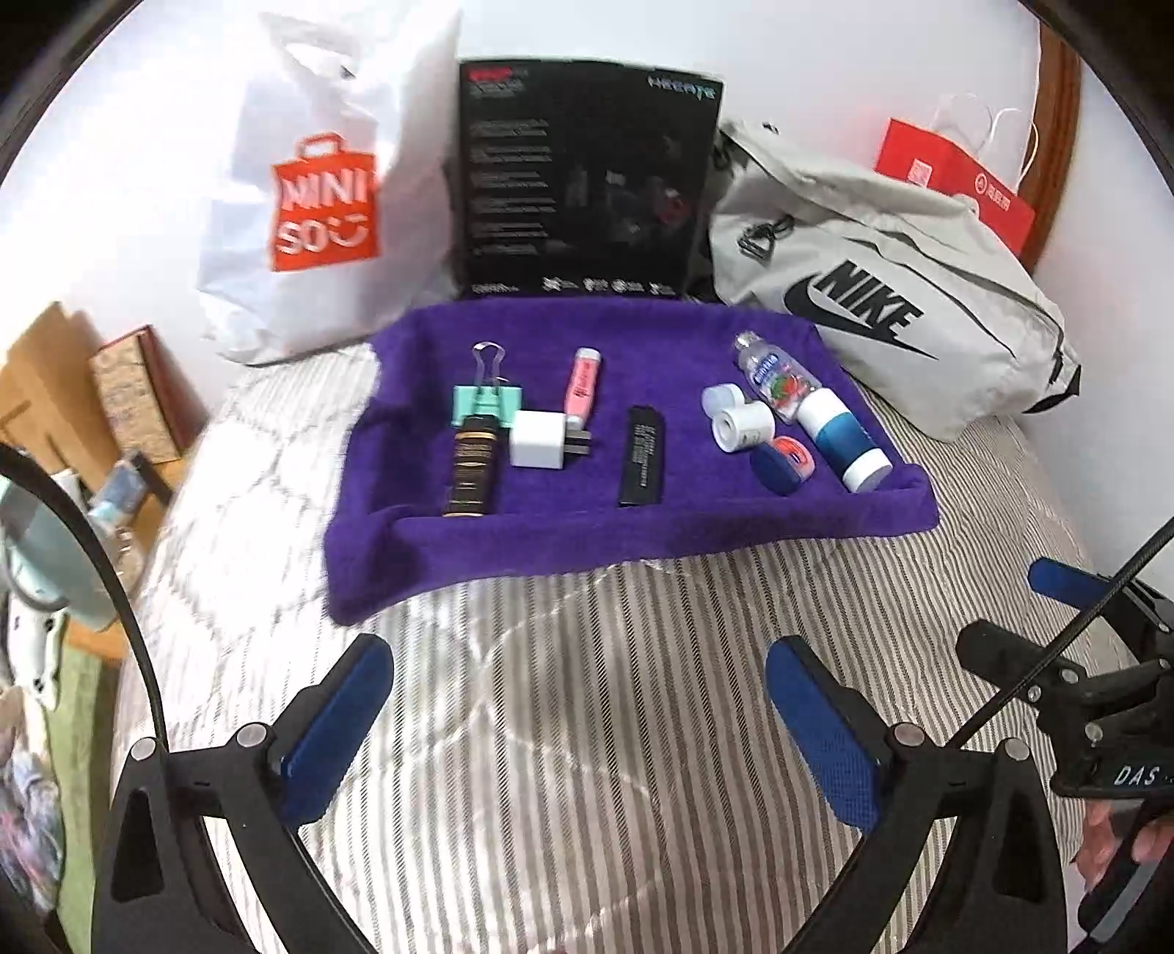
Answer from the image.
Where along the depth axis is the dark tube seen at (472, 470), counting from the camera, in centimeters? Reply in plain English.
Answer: The camera sees the dark tube seen at (472, 470) at a depth of 24.4 centimeters.
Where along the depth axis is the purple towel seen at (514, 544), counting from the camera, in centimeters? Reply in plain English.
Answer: The camera sees the purple towel seen at (514, 544) at a depth of 20.8 centimeters.
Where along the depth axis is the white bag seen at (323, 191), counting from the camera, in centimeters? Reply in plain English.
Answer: The camera sees the white bag seen at (323, 191) at a depth of 21.3 centimeters.
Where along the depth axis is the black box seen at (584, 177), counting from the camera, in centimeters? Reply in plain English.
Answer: The camera sees the black box seen at (584, 177) at a depth of 29.5 centimeters.
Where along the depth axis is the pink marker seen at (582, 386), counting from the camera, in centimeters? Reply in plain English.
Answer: The camera sees the pink marker seen at (582, 386) at a depth of 29.2 centimeters.
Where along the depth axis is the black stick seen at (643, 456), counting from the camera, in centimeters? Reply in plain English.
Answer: The camera sees the black stick seen at (643, 456) at a depth of 25.9 centimeters.
